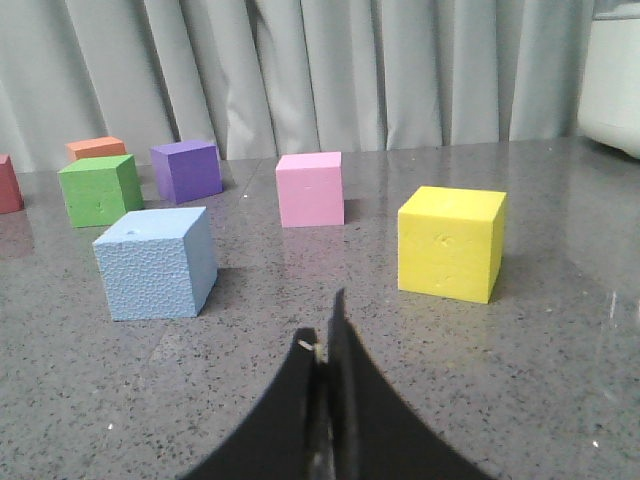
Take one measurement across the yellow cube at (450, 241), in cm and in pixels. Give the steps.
Actual size ≈ 8.1 cm
Endpoints: (446, 297), (454, 188)
Size in pixels = √((454 − 446)² + (297 − 188)²) = 109 px
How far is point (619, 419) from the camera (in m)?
0.23
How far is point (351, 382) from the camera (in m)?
0.09
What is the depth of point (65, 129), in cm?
77.4
